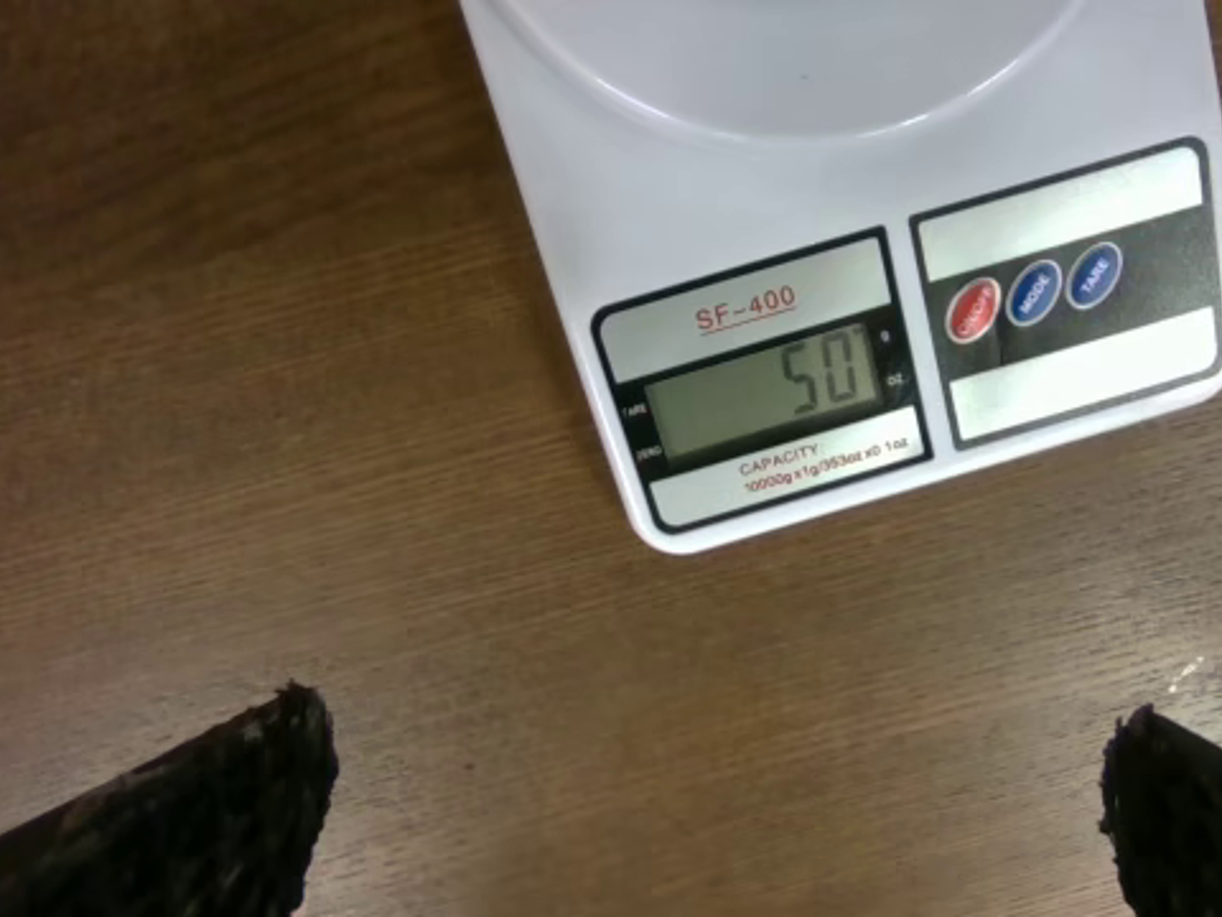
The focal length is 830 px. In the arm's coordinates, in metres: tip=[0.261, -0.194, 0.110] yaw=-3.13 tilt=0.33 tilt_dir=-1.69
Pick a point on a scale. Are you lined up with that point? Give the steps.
Scale: at (877, 199)
Where the gripper would land: (711, 543)
Gap right in the image ≈ 0.036 m
Gap up in the image ≈ 0.080 m
Image right, in the arm's axes = (cos(yaw), sin(yaw)) = (cos(-3.13), sin(-3.13)) = (-1.000, -0.012)
Image up, in the arm's axes = (-sin(yaw), cos(yaw)) = (0.012, -1.000)
Move = gap right × image right + gap up × image up = 0.036 × (-1.000, -0.012) + 0.080 × (0.012, -1.000) = (-0.035, -0.080) m
Target = tip + move = (0.261, -0.194) + (-0.035, -0.080) = (0.226, -0.274) m
Length of the move = √((-0.035)² + (-0.080)²) = 0.087 m
Lined up (within 0.02 m)? 0.087 ≥ 0.02, so no
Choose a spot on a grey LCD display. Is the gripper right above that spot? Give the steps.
Grey LCD display: at (803, 380)
Where the gripper would land: (711, 543)
Gap right in the image ≈ 0.021 m
Gap up in the image ≈ 0.040 m
Image right, in the arm's axes = (cos(yaw), sin(yaw)) = (cos(-3.13), sin(-3.13)) = (-1.000, -0.012)
Image up, in the arm's axes = (-sin(yaw), cos(yaw)) = (0.012, -1.000)
Move = gap right × image right + gap up × image up = 0.021 × (-1.000, -0.012) + 0.040 × (0.012, -1.000) = (-0.021, -0.040) m
Target = tip + move = (0.261, -0.194) + (-0.021, -0.040) = (0.240, -0.234) m
Length of the move = √((-0.021)² + (-0.040)²) = 0.045 m
Lined up (within 0.02 m)? 0.045 ≥ 0.02, so no
